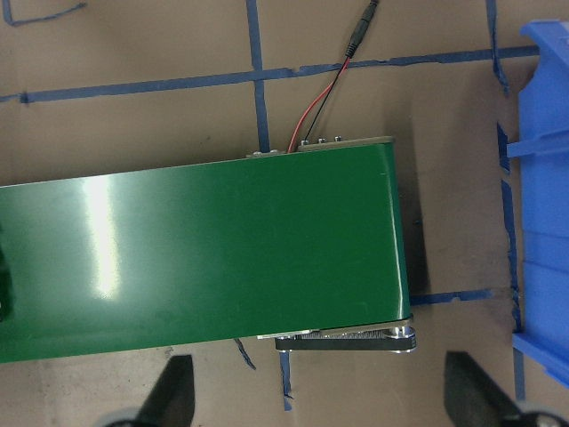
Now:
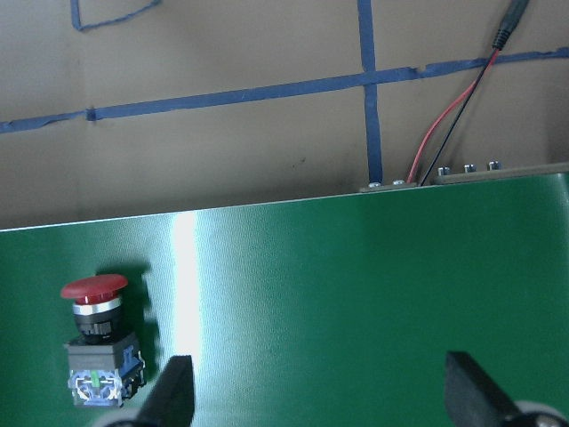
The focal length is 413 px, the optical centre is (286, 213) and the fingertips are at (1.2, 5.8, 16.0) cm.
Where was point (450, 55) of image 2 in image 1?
[316, 60]
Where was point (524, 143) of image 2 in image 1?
[369, 127]
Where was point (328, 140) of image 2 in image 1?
[227, 123]
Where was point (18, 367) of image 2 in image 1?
out of view
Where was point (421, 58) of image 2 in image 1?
[296, 61]
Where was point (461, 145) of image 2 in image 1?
[326, 128]
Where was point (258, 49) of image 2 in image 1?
[169, 48]
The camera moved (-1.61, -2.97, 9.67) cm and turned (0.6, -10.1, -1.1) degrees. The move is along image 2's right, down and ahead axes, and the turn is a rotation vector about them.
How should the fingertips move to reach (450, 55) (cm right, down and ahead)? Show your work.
Match in image 1: (316, 60)
Lens distortion: small
With the camera's turn undone = (316, 60) rotated by (-0.6, 10.1, 1.1) degrees = (394, 62)
Parallax in x = 394 − 450 = -56 px
Pixels from centre = 394 − 286 = 108 px
Depth = (focal length × move right − pixels from centre × move ahead) ÷ parallax = (413 × (-1.61) − 108 × 9.67) ÷ (-56) = (-664.93 − 1044.36) ÷ (-56) = -1709.29 ÷ (-56) = 30.5 cm
Right of the camera = (x − centre x) × depth ÷ focal length = (450 − 286) × 30.5 ÷ 413 = 12.1 cm
Down from the camera = (y − centre y) × depth ÷ focal length = (55 − 213) × 30.5 ÷ 413 = -11.7 cm
Offset = (right, down, depth) − fingertips = (12.1, -11.7, 30.5) − (1.2, 5.8, 16.0) = (10.9, -17.5, 14.5) cm
Would the fingertips close on that exact spot? no
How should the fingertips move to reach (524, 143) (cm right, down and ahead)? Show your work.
Match in image 1: (369, 127)
Lens distortion: small
With the camera's turn undone = (369, 127) rotated by (-0.6, 10.1, 1.1) degrees = (450, 129)
Parallax in x = 450 − 524 = -74 px
Pixels from centre = 450 − 286 = 164 px
Depth = (focal length × move right − pixels from centre × move ahead) ÷ parallax = (413 × (-1.61) − 164 × 9.67) ÷ (-74) = (-664.93 − 1585.88) ÷ (-74) = -2250.81 ÷ (-74) = 30.4 cm
Right of the camera = (x − centre x) × depth ÷ focal length = (524 − 286) × 30.4 ÷ 413 = 17.5 cm
Down from the camera = (y − centre y) × depth ÷ focal length = (143 − 213) × 30.4 ÷ 413 = -5.2 cm
Offset = (right, down, depth) − fingertips = (17.5, -5.2, 30.4) − (1.2, 5.8, 16.0) = (16.3, -11.0, 14.4) cm
Would the fingertips close on that exact spot? no
